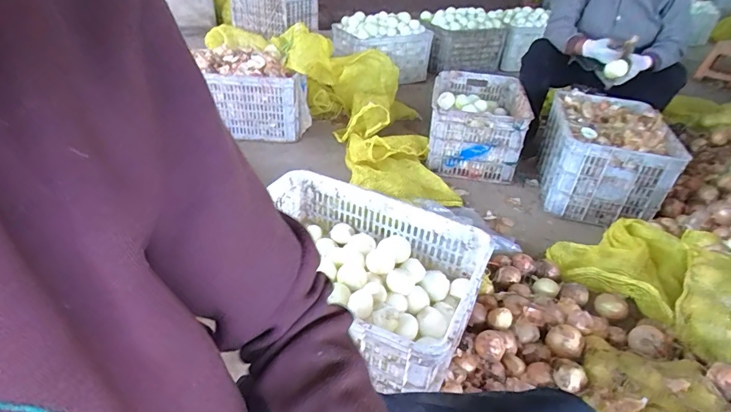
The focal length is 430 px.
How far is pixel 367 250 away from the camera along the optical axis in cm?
96.9

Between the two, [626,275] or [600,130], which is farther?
[600,130]

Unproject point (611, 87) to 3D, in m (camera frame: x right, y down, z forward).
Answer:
(0.860, -0.413, 1.489)

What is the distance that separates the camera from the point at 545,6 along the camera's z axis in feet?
7.181

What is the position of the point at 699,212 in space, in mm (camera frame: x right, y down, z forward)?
(964, 20, 1229)

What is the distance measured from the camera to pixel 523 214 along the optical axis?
139.3 cm

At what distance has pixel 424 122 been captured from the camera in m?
1.977

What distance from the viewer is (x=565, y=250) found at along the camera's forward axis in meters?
1.188

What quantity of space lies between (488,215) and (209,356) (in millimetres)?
1281

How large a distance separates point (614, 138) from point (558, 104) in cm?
29.1

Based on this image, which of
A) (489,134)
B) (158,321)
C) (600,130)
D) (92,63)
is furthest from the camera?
(489,134)

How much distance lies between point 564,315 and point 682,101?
4.723 feet

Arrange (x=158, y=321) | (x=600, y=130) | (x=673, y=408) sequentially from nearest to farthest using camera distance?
(x=158, y=321), (x=673, y=408), (x=600, y=130)

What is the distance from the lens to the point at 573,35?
1.368 m

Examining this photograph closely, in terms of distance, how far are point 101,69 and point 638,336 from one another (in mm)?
1118

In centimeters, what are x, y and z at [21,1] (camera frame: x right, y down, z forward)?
(-10.9, -6.5, 13.5)

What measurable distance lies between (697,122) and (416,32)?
146.1 cm

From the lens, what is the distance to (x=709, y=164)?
1.390m

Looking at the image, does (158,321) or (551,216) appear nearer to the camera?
(158,321)

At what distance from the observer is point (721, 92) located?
88.58 inches

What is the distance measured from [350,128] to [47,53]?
166.8 centimetres

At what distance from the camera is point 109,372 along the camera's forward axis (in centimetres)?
15.3
